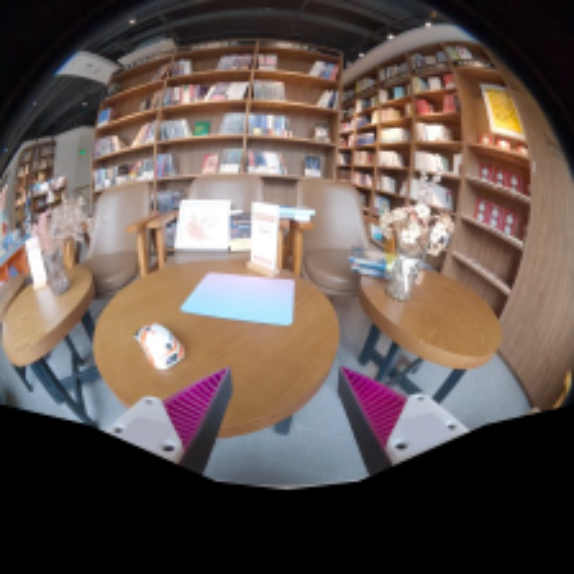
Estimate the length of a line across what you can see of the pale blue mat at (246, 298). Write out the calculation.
Actual size: about 27.0 cm
Edge pixels: (189, 293), (294, 303)
Apparent size = sqrt((294 - 189)^2 + (303 - 293)^2) = 105 px
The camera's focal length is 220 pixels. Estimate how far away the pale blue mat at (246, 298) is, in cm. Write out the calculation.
Distance from the camera = focal length * actual size / apparent size = 220 * 27.0 / 105 = 56.6 cm
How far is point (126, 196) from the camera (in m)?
1.01
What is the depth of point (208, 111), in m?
1.60
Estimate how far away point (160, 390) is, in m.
0.29
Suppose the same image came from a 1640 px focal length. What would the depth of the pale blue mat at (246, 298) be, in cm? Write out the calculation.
Distance from the camera = focal length * actual size / apparent size = 1640 * 27.0 / 105 = 421.7 cm
